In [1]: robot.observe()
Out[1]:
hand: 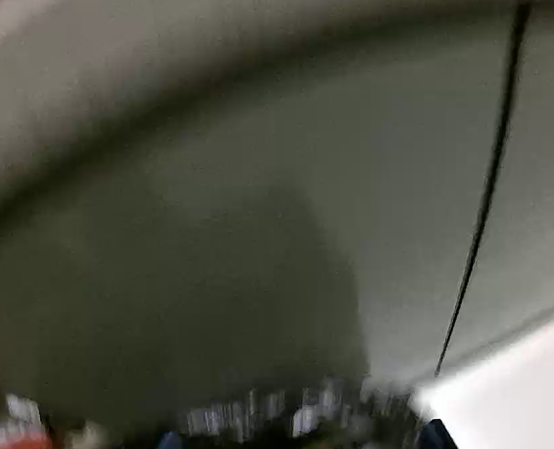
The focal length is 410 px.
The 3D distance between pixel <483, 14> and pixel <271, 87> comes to 8.9 cm.
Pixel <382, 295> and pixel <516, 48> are 20.0 cm apart.
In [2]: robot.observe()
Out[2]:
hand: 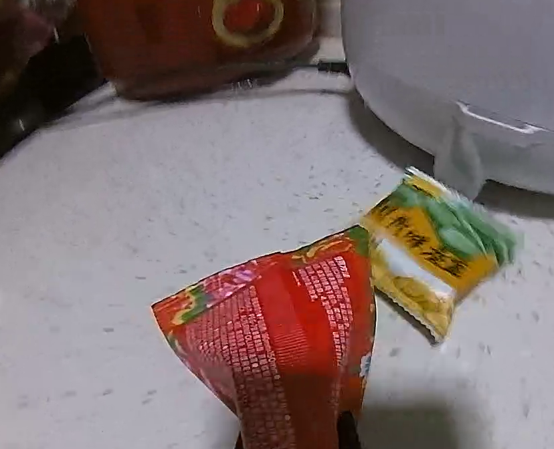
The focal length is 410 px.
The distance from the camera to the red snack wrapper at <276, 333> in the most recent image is 10.1 cm.
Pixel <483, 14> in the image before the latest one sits 13.3 cm from the camera.
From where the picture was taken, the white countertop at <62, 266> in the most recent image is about 21.3 cm away.
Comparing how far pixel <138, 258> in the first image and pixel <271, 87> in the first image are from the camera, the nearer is pixel <271, 87> in the first image.
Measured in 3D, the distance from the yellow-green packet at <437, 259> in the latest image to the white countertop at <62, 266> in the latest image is 19.5 cm.
